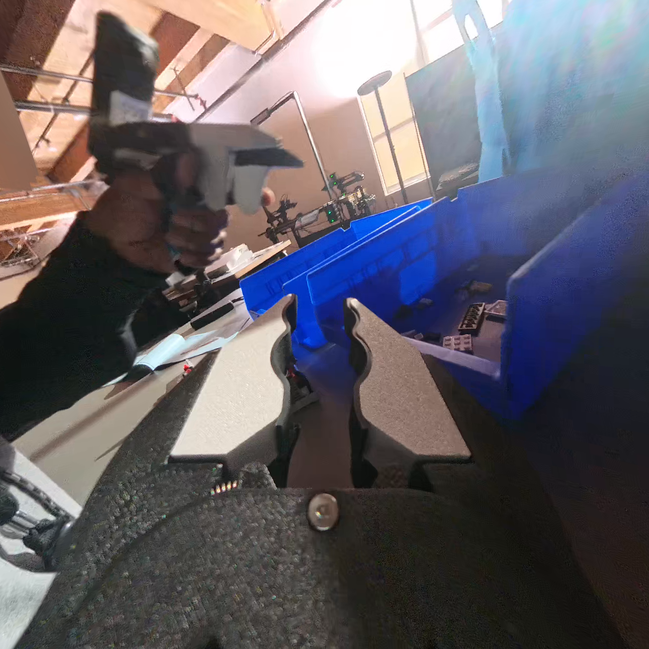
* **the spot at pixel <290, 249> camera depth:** 171 in
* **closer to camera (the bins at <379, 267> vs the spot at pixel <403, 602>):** the spot at pixel <403, 602>
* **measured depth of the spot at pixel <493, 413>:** 7 in
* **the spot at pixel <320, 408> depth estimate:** 10 in
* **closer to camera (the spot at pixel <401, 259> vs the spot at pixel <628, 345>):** the spot at pixel <628, 345>
